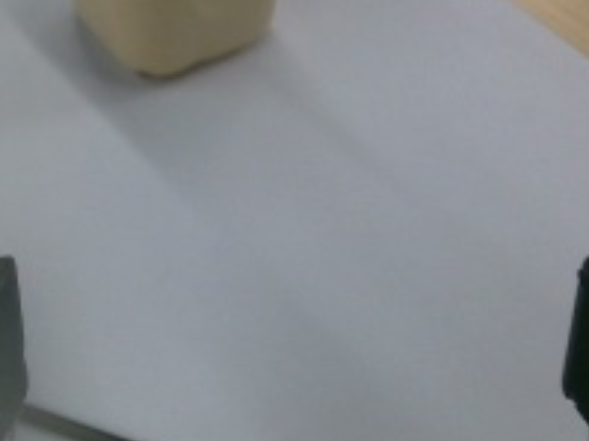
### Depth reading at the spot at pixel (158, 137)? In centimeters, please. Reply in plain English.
Around 27.7 cm.

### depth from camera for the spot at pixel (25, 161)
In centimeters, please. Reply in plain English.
I'd estimate 26.1 cm.

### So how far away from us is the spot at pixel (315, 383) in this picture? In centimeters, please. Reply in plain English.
I'd estimate 22.2 cm.

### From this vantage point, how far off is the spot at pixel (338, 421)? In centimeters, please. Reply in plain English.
Roughly 21.6 cm.

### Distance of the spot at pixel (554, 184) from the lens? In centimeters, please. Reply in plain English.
Approximately 28.8 cm.

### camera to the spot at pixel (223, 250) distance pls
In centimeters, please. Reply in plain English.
Around 24.9 cm.

